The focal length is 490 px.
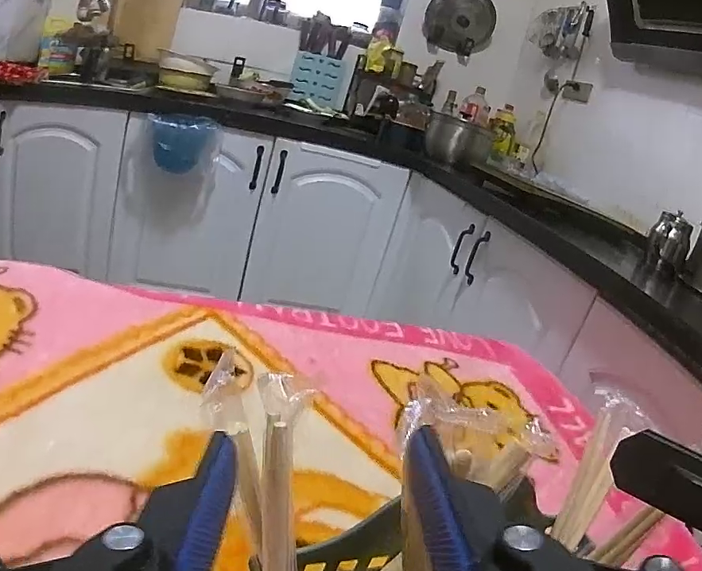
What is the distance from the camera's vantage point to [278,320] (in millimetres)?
586

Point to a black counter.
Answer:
(590, 221)

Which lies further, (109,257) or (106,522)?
(109,257)

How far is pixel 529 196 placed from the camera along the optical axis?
103.8cm

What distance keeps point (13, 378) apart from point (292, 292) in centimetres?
117.1

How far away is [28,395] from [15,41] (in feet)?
5.059

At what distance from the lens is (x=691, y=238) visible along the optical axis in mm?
975

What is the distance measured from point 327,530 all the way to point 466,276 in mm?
842

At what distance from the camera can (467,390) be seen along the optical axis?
0.564 metres

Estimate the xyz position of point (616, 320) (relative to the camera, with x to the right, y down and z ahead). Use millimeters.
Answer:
(399, 45, 658)

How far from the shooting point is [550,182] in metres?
1.491

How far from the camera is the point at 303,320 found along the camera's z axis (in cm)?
60.6

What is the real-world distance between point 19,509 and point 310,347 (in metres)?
0.361

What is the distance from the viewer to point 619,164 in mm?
1328

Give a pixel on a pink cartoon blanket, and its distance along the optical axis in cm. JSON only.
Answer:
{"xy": [13, 428], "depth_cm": 29.7}

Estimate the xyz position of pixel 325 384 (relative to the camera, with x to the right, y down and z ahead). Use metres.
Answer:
(-0.025, 0.100, 0.488)

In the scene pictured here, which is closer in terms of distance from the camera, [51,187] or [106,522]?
[106,522]

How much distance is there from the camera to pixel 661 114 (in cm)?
117.4

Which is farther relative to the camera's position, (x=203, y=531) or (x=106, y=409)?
(x=106, y=409)
